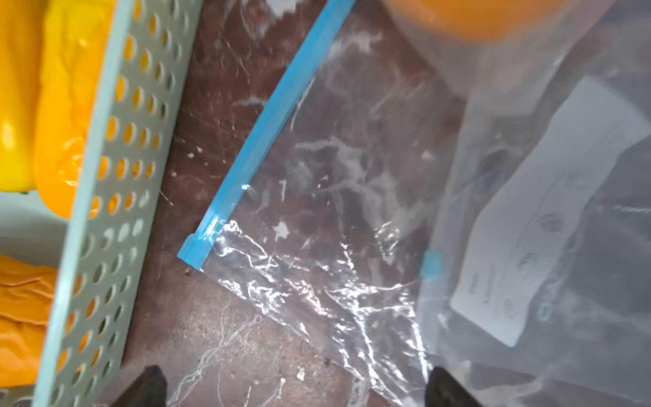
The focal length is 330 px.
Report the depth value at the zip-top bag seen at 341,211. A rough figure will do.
20 cm from the camera.
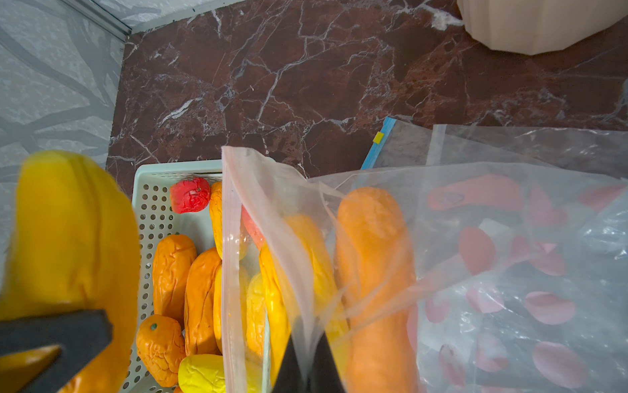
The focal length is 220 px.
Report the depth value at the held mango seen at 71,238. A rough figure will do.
9 cm from the camera.
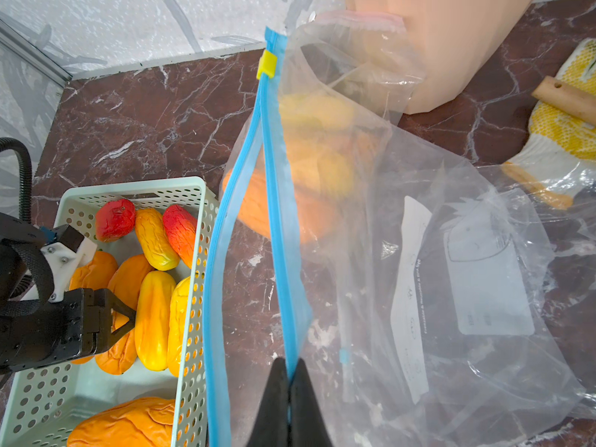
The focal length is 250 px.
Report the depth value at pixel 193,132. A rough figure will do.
45 cm from the camera.
